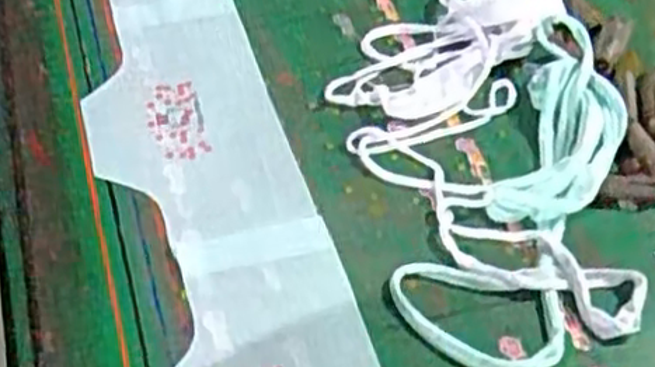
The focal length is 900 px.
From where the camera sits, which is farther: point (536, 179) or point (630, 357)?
point (536, 179)

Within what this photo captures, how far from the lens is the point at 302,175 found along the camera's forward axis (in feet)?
2.523

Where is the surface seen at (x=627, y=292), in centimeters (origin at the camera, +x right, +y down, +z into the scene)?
(22.3, 8.0, 68.9)

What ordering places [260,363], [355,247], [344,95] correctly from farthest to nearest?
[344,95] → [355,247] → [260,363]

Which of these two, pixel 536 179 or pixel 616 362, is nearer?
pixel 616 362

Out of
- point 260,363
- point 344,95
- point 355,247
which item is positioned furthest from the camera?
point 344,95

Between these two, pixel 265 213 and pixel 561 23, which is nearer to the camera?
pixel 265 213

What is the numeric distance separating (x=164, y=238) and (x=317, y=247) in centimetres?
11.9

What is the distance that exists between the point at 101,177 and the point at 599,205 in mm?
406

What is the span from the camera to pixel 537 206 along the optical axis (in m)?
0.734

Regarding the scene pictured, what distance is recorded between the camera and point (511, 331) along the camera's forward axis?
0.668 metres

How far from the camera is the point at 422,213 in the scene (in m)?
0.735

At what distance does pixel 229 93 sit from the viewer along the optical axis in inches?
31.81

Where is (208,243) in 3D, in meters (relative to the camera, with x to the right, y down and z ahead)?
(-0.094, 0.047, 0.701)

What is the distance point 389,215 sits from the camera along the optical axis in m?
0.730

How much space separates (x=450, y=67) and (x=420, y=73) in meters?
0.028

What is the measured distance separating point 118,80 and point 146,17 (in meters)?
0.084

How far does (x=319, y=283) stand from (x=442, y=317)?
0.094 meters

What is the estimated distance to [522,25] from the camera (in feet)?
2.751

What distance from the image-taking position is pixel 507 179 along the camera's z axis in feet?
2.475

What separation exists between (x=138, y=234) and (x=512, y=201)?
0.995 ft

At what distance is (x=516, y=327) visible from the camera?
2.197ft

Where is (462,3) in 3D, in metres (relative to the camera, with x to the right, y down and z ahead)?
(0.132, -0.177, 0.880)
